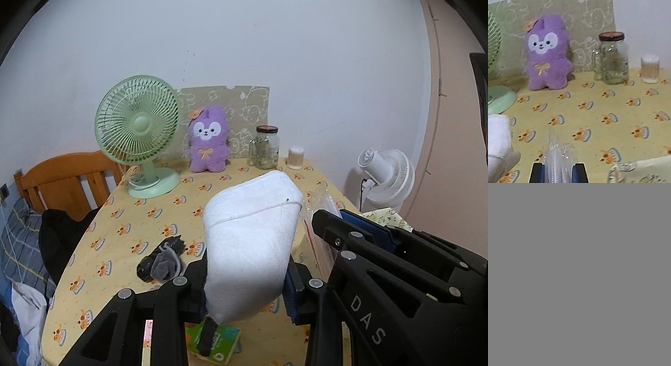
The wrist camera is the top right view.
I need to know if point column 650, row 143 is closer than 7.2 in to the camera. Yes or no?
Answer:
No.
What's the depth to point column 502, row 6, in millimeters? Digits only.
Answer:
622
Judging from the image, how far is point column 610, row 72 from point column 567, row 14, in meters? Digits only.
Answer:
0.228
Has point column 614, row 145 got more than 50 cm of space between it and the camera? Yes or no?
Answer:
No.
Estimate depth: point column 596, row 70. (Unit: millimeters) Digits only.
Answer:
707
